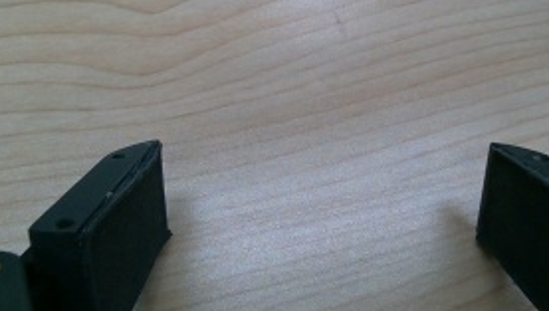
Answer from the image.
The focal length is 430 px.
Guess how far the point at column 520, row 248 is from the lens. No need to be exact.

75 mm.

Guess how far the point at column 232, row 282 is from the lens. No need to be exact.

99 mm.

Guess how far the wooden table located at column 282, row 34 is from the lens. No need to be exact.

133 mm.

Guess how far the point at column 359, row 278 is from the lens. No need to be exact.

99 mm.

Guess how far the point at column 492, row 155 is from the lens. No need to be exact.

83 mm.

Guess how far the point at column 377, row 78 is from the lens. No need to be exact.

125 mm.

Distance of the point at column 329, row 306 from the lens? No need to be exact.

96 mm.

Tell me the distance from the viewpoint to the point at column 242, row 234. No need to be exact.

104 mm.

